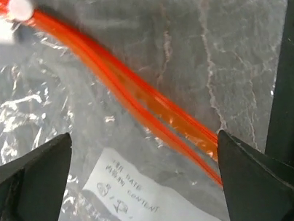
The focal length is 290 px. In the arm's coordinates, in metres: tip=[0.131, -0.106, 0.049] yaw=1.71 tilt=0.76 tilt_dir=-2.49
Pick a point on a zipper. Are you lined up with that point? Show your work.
Zipper: pixel (128, 91)
Where the gripper would land, going straight down: (169, 119)
Offset right in the image ≈ -0.027 m
Offset up in the image ≈ 0.017 m
Image right, in the arm's axes = (cos(yaw), sin(yaw)) = (cos(1.71), sin(1.71)) = (-0.139, 0.990)
Image up, in the arm's axes = (-sin(yaw), cos(yaw)) = (-0.990, -0.139)
Move = offset right × image right + offset up × image up = -0.027 × (-0.139, 0.990) + 0.017 × (-0.990, -0.139) = (-0.013, -0.029) m
Goal = tip + move = (0.131, -0.106) + (-0.013, -0.029) = (0.118, -0.135) m
Distance to move = √((-0.013)² + (-0.029)²) = 0.032 m
Lined up (within 0.02 m)? 0.032 ≥ 0.02, so no
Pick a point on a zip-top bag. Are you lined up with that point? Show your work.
Zip-top bag: pixel (33, 110)
Where the gripper would land, going straight down: (169, 119)
Offset right in the image ≈ -0.119 m
Offset up in the image ≈ -0.007 m (measured parallel to the ground, though from here the point appears above the landing spot)
Image right, in the arm's axes = (cos(yaw), sin(yaw)) = (cos(1.71), sin(1.71)) = (-0.139, 0.990)
Image up, in the arm's axes = (-sin(yaw), cos(yaw)) = (-0.990, -0.139)
Move = offset right × image right + offset up × image up = -0.119 × (-0.139, 0.990) + (-0.007) × (-0.990, -0.139) = (0.023, -0.117) m
Goal = tip + move = (0.131, -0.106) + (0.023, -0.117) = (0.154, -0.223) m
Distance to move = √(0.023² + (-0.117)²) = 0.119 m
Lined up (within 0.02 m)? 0.119 ≥ 0.02, so no
